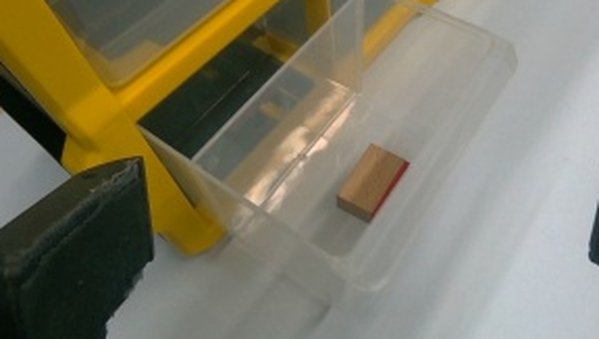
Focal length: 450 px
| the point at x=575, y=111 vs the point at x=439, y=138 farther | the point at x=575, y=111 |
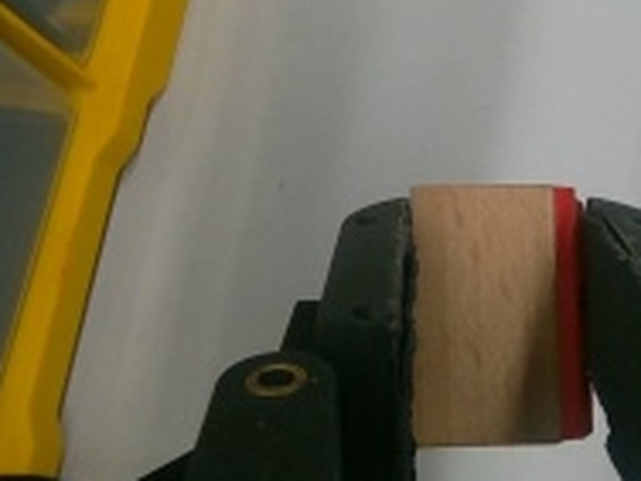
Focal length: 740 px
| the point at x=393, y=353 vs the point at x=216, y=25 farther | the point at x=216, y=25 |
